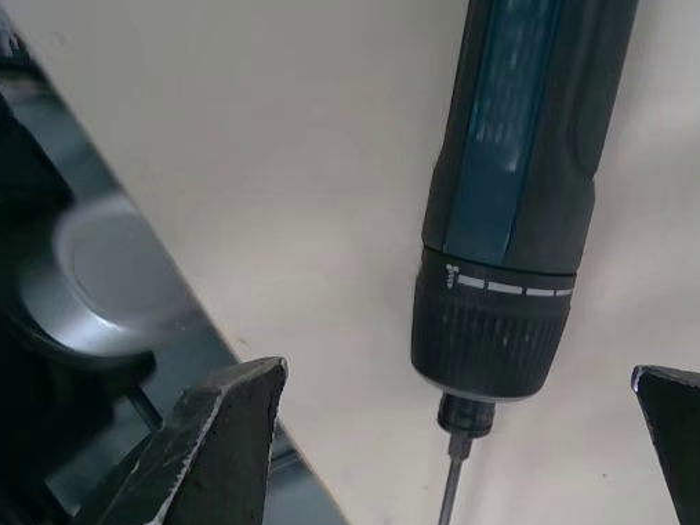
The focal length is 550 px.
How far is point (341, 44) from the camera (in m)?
0.140
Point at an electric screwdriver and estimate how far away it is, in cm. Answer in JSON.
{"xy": [508, 212], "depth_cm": 11.8}
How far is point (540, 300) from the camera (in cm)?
12.5
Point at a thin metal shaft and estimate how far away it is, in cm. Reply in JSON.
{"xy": [457, 460], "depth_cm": 14.6}
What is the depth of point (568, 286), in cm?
12.9
